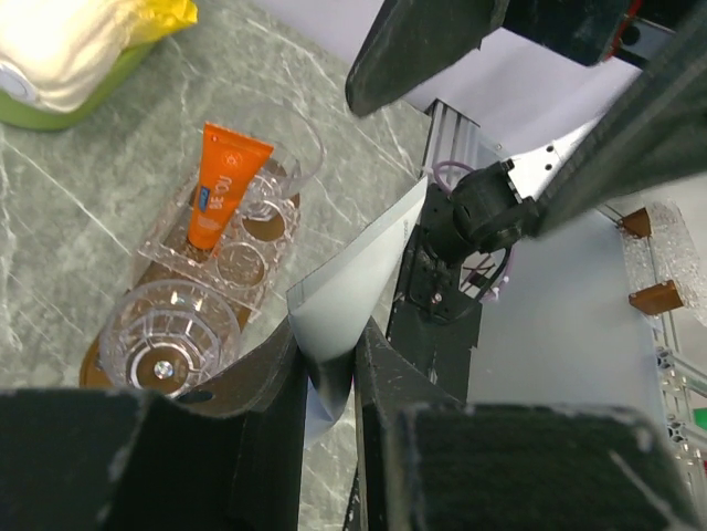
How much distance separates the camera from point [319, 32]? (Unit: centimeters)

67.5 cm

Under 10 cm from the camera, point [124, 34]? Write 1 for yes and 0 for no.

0

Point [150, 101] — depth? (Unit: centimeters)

47.2 cm

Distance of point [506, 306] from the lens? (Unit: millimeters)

598 mm

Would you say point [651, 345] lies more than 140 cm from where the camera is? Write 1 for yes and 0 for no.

0

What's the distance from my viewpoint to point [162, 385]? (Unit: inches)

13.2 in

